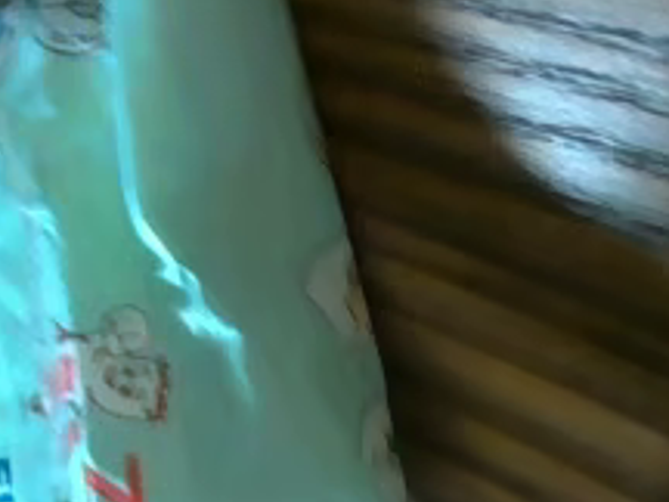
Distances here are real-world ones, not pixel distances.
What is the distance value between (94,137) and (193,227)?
0.044 feet

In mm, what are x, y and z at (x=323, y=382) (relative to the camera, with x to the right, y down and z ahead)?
(-1, 14, 105)

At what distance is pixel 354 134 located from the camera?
4.13 inches

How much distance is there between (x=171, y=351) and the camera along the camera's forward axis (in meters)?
0.101

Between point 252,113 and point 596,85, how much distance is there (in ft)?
0.115

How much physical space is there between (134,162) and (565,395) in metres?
0.048

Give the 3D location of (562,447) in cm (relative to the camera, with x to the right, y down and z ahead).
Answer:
(2.3, 2.0, 10.1)

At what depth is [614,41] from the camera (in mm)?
82

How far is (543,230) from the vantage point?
0.093 m

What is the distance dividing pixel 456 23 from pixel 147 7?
30mm

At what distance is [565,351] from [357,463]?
1.00 inches

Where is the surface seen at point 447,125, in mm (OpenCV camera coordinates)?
(11, -12, 96)

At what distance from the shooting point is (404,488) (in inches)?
4.35

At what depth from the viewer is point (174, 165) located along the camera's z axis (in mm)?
100

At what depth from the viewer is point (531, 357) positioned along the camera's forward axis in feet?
0.327

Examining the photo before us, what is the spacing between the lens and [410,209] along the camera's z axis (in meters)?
0.103

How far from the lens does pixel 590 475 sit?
100 millimetres
